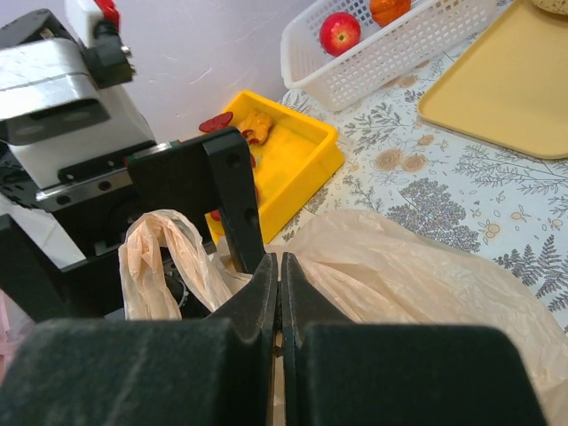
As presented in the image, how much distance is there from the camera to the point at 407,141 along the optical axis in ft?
1.599

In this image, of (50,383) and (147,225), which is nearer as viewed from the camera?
(50,383)

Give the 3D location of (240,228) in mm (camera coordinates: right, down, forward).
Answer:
(-23, 6, 188)

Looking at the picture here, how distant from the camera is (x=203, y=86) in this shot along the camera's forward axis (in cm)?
73.8

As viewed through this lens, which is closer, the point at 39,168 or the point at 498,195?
the point at 39,168

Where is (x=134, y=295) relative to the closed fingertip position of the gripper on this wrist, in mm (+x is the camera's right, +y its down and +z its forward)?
(-66, 16, 6)

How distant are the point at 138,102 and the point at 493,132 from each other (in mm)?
629

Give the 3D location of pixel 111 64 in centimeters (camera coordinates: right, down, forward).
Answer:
(-6.5, -5.7, 12.9)

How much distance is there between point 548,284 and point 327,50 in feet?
1.820

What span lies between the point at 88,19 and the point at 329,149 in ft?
1.313

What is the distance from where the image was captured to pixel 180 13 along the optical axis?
659 millimetres

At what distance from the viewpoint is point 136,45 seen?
0.653m

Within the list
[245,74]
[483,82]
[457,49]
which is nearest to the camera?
[483,82]

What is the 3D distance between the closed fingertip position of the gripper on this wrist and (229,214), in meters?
0.049

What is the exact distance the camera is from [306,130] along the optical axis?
58.6 centimetres

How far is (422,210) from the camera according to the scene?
41.5 centimetres

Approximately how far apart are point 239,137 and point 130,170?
5.5 cm

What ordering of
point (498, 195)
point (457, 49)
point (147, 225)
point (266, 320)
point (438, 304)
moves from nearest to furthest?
point (266, 320) < point (147, 225) < point (438, 304) < point (498, 195) < point (457, 49)

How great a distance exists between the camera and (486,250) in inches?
13.67

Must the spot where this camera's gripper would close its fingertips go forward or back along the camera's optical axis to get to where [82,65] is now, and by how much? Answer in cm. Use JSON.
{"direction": "back", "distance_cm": 2.3}

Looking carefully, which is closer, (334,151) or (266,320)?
(266,320)

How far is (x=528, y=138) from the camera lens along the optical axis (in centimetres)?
38.0

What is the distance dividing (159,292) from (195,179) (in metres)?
0.062

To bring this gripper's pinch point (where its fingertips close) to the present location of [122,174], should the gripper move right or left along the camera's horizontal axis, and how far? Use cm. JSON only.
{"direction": "left", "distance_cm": 8.0}

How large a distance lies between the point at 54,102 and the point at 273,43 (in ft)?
2.363

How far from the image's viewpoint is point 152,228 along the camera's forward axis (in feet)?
0.527

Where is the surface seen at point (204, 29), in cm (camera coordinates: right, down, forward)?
(-15.9, -37.3, 68.9)
